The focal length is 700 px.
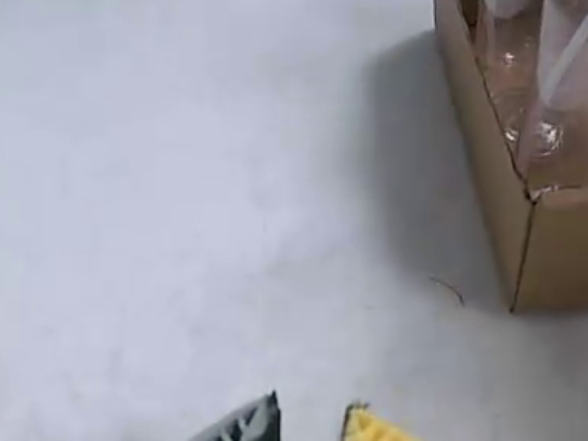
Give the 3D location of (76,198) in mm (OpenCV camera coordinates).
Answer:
(-77, -7, 254)

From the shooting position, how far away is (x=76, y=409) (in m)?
0.20

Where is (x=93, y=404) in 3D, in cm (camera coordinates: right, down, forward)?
(-5.7, 5.2, 19.9)

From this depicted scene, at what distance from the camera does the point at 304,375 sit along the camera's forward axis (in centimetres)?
19.6

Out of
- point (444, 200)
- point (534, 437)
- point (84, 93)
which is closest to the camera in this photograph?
point (534, 437)

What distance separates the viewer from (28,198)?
257mm

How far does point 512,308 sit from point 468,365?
0.02 meters

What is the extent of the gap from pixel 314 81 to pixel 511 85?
76mm

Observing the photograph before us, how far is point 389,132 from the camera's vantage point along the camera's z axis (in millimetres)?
257

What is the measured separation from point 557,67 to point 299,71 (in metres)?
0.13

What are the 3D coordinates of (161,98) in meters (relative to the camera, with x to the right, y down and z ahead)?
(-0.052, -0.048, 0.285)

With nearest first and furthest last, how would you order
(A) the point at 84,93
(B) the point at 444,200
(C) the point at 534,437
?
(C) the point at 534,437, (B) the point at 444,200, (A) the point at 84,93

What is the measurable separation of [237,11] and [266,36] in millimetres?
24

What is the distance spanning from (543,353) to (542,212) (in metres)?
0.05

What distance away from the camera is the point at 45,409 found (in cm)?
20.0

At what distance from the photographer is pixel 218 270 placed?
225 mm

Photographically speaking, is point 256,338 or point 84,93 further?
point 84,93

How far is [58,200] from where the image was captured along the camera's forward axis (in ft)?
0.83

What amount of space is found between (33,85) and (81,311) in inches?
4.76

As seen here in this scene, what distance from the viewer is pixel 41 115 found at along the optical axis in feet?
0.94

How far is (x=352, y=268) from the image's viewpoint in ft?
0.72

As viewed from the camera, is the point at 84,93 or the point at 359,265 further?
the point at 84,93
